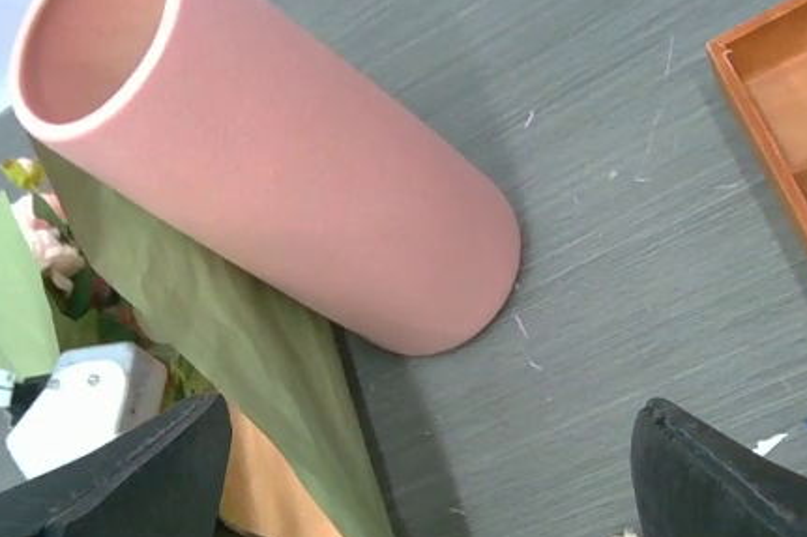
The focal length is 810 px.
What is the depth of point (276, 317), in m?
0.421
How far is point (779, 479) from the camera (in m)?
0.102
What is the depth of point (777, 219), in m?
0.432
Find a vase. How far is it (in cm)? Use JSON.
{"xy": [182, 92], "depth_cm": 27.4}
